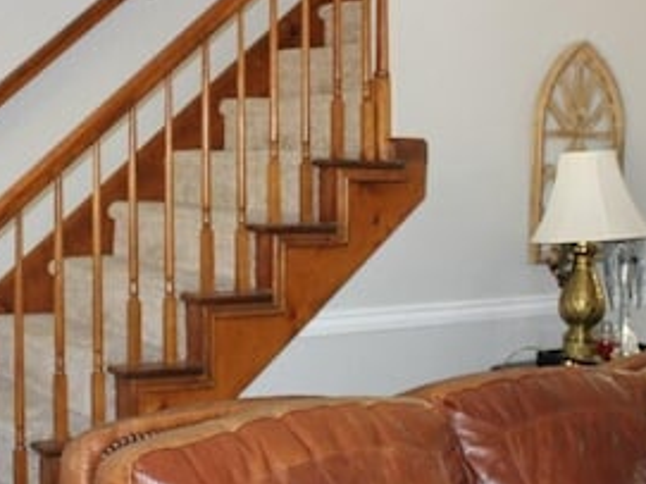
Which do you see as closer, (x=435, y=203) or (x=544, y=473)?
(x=544, y=473)

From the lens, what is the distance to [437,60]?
3997 millimetres

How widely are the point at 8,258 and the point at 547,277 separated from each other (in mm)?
1856

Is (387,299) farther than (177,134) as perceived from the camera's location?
No

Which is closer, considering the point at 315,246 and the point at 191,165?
the point at 315,246

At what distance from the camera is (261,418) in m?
2.07

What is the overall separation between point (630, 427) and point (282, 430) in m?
0.85

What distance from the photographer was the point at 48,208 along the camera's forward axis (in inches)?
170

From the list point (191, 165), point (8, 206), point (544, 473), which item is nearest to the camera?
point (544, 473)

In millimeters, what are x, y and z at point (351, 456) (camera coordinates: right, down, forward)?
(44, 344, 2058)

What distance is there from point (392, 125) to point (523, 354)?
0.93 meters

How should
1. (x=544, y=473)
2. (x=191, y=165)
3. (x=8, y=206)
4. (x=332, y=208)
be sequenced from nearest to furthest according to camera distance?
(x=544, y=473) < (x=8, y=206) < (x=332, y=208) < (x=191, y=165)

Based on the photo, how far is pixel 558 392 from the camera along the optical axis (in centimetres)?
250

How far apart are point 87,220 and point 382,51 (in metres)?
1.32

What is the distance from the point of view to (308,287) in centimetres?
361

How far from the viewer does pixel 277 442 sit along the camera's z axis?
6.58 feet

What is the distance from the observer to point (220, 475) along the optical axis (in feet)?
6.26

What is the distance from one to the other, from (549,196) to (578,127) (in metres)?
0.28

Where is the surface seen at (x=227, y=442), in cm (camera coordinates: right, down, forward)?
(-15, 31, 197)

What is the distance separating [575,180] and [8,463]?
6.03 feet

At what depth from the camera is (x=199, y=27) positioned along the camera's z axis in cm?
332

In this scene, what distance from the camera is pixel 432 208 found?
4017 mm

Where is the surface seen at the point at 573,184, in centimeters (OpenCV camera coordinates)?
(74, -17, 378)
